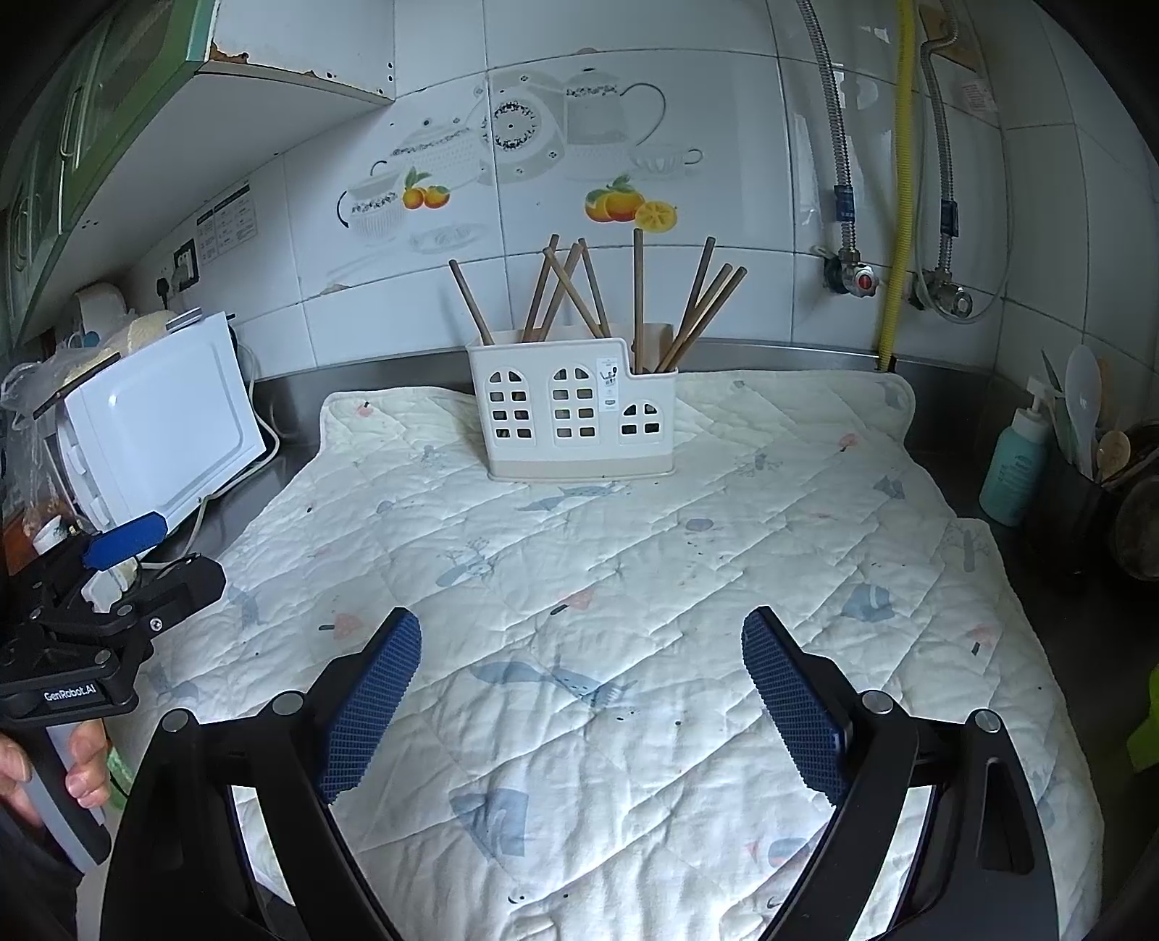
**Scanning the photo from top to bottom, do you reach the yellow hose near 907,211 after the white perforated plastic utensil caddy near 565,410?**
no

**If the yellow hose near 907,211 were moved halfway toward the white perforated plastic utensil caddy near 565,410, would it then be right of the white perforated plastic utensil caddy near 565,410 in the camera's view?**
yes

